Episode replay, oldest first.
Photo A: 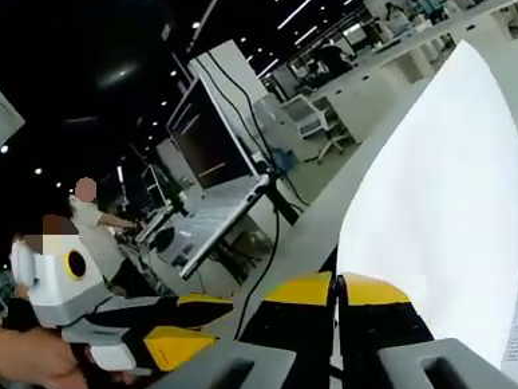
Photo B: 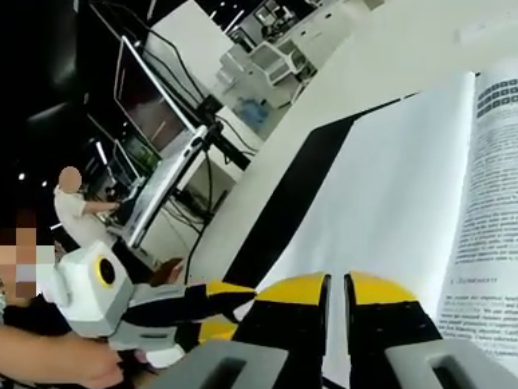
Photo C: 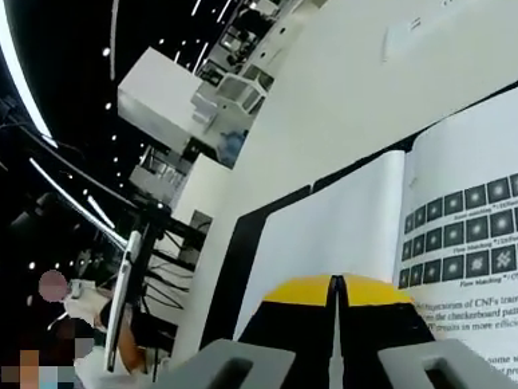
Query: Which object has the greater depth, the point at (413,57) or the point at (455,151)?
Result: the point at (413,57)
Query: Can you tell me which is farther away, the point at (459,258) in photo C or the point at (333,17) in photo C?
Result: the point at (333,17) in photo C
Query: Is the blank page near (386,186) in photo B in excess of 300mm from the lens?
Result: no
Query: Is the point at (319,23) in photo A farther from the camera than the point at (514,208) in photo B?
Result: yes
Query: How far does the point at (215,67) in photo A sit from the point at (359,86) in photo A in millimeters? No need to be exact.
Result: 2847mm
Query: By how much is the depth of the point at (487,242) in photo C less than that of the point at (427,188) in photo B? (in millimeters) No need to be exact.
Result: 117mm
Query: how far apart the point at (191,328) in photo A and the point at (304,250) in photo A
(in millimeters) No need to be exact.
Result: 330mm
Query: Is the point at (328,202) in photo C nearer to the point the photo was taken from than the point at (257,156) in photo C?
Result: yes
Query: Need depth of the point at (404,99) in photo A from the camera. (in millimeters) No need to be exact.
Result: 844mm
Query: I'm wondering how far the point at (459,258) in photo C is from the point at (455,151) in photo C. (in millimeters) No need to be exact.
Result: 47mm
